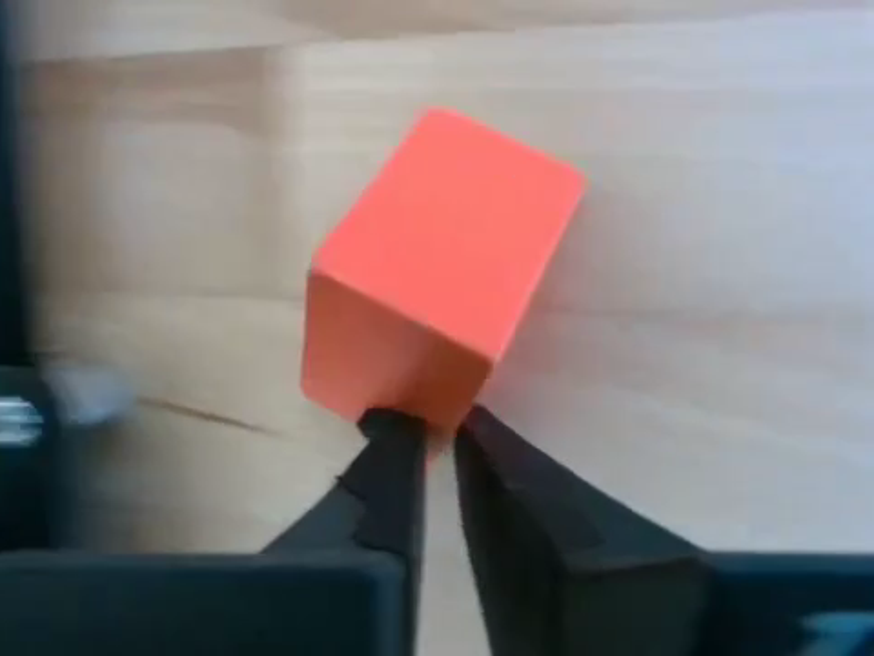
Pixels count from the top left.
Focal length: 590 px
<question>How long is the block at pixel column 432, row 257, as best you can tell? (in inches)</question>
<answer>Roughly 2.2 in</answer>
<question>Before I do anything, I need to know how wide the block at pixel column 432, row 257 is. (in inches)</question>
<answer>Roughly 1.1 in</answer>
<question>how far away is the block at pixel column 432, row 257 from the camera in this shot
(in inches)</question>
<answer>Roughly 3.3 in</answer>
